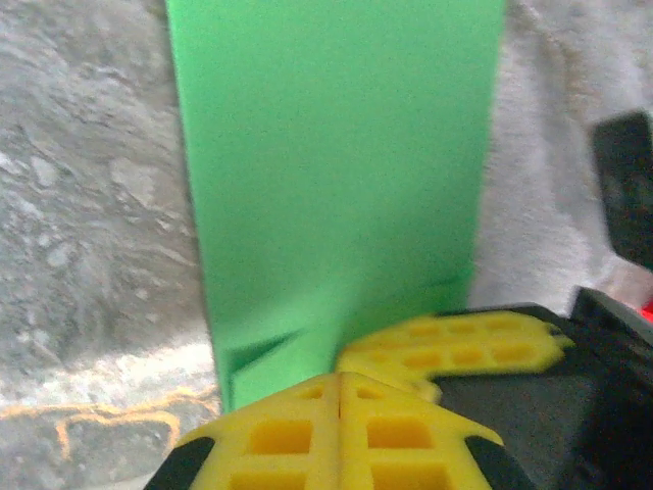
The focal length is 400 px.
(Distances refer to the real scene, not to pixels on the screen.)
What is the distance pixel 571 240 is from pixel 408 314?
9.8 centimetres

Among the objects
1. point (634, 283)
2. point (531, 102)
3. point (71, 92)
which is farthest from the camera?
point (634, 283)

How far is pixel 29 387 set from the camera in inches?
3.36

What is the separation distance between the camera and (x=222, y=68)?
85 mm

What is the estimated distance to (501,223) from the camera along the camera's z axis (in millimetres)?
153

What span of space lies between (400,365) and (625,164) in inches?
3.28

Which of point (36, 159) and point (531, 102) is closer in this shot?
point (36, 159)

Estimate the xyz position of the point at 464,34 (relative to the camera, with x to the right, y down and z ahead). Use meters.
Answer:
(0.039, -0.061, 0.115)

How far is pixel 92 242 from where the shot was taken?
0.271ft

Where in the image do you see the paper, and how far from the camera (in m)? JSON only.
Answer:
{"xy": [337, 153], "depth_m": 0.106}

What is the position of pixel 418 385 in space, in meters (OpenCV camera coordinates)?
(0.021, 0.034, 0.098)

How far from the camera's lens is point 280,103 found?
94mm

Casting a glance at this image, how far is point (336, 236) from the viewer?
0.375 feet

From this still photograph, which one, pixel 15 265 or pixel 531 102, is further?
pixel 531 102

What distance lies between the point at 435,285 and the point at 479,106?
0.202 feet

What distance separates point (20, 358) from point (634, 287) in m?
0.30

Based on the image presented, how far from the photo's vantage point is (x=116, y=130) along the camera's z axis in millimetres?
79

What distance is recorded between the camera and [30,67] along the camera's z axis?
0.07 m
